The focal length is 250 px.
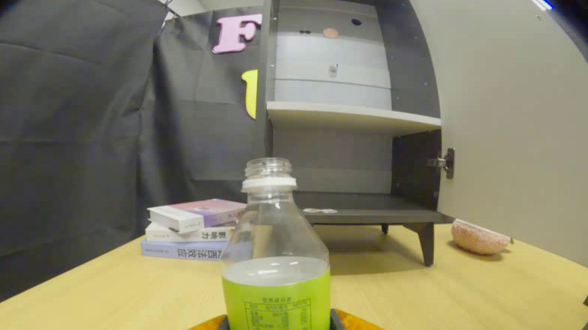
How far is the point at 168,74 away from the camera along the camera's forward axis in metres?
1.005

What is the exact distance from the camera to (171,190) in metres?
0.967

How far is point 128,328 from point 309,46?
3.016 ft

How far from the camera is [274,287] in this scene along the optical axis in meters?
0.096

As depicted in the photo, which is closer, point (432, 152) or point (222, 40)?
point (432, 152)

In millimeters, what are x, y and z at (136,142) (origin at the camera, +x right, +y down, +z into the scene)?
(-748, -143, 969)

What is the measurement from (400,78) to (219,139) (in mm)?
756

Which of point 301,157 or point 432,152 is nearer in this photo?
point 432,152

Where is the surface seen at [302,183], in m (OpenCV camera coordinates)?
(0.024, 0.060, 0.690)

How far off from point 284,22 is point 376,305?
943 millimetres

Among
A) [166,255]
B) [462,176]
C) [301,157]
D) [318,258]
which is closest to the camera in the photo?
[318,258]

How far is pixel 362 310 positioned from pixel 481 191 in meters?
0.293

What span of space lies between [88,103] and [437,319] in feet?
4.180

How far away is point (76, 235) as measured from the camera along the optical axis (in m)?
0.577

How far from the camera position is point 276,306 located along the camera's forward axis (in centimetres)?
9.3

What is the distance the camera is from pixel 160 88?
3.279 feet

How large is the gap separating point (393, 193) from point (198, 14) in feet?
5.110

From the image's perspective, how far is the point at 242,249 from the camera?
11.3cm

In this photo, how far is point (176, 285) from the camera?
340 millimetres

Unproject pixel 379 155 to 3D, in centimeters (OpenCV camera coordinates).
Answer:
(26.5, -3.7, 71.0)

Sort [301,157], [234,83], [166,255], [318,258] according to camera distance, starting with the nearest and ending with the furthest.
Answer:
[318,258] → [166,255] → [301,157] → [234,83]

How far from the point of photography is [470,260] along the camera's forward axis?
1.455 feet

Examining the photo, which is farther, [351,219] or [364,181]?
[364,181]
